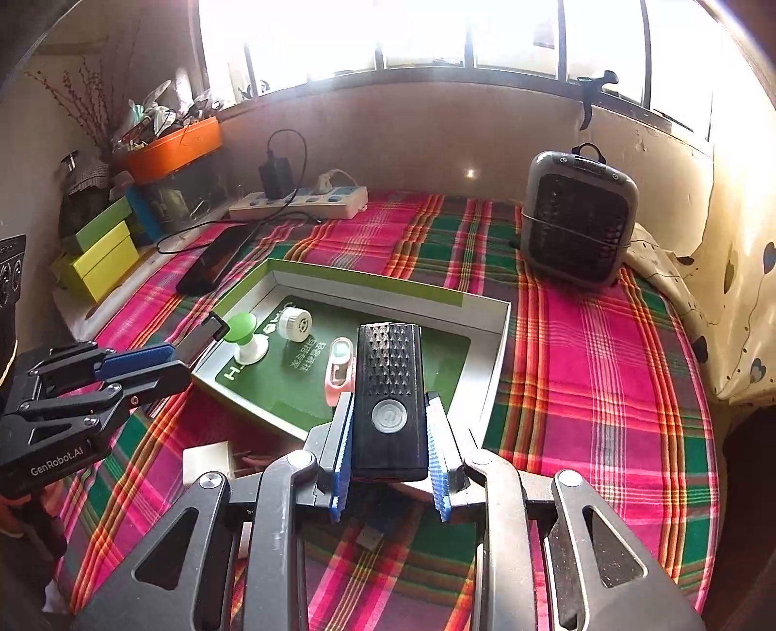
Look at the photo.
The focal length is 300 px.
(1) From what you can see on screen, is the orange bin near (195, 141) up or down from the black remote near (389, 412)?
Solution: Up.
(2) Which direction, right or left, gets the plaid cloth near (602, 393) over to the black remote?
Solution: Left.
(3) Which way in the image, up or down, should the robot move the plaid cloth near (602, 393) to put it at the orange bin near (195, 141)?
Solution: Up.
